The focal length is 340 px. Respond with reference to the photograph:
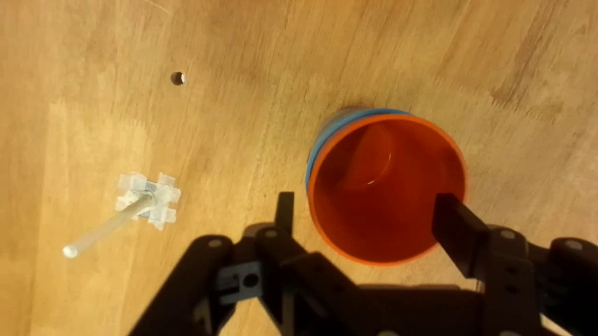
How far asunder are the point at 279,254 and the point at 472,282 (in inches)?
10.38

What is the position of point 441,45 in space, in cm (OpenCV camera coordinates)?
(10.0, -8.8, 24.2)

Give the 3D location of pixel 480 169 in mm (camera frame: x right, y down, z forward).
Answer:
(143, 0, 272)

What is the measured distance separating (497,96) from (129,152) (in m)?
0.28

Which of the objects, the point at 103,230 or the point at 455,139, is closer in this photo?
the point at 103,230

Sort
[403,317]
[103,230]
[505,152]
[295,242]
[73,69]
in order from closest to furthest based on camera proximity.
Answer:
1. [403,317]
2. [295,242]
3. [103,230]
4. [73,69]
5. [505,152]

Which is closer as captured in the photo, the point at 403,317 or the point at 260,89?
the point at 403,317

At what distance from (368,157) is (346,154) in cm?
1.6

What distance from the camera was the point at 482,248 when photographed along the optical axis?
0.401 ft

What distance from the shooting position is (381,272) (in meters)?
0.30

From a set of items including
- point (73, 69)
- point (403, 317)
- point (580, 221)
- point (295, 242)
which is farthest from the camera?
point (580, 221)

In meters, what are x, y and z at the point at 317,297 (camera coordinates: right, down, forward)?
(0.004, 0.031, 0.084)

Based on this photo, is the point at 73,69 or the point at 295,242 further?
the point at 73,69

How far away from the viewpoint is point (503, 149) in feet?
0.88

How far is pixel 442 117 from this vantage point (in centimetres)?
25.8

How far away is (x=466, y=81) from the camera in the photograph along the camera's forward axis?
25.1 centimetres

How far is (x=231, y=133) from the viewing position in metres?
0.26

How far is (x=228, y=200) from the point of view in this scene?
0.28 meters

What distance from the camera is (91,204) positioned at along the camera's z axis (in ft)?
0.90

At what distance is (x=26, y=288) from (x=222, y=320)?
28.8 cm

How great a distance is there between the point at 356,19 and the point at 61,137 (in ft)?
0.76

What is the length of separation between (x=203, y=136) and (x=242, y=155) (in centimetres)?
3.2

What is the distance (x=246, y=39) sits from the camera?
23.8 centimetres
